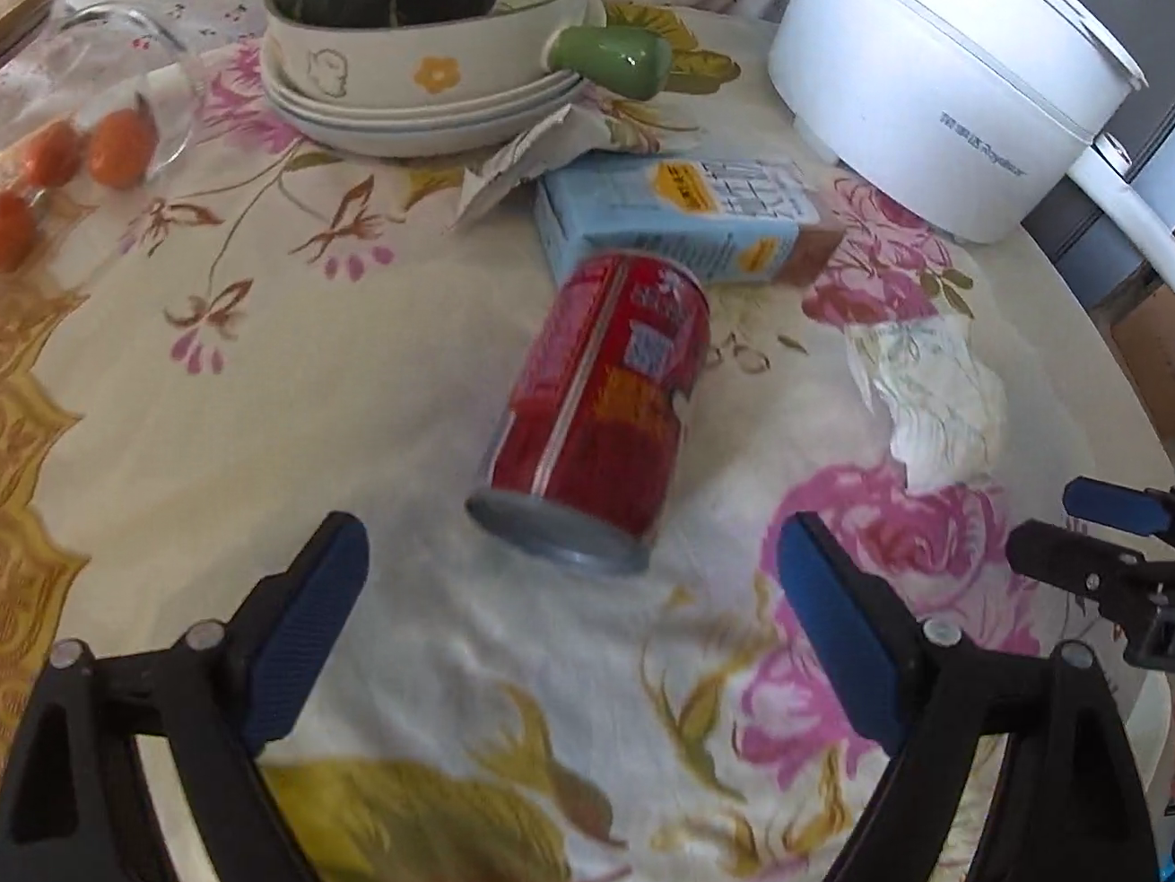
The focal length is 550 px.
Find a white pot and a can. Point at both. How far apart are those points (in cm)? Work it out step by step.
White pot: at (931, 59), depth ≈ 19.7 cm
Can: at (577, 472), depth ≈ 12.4 cm
Offset across the image ≈ 25.0 cm
Depth offset = 19.7 − 12.4 = 7.3 cm
Total distance = √(offset across the image² + depth offset²) = √(25.0² + 7.3²) = 26.0 cm
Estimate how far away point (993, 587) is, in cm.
17.0
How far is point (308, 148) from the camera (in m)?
0.22
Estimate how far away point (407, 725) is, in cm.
12.6
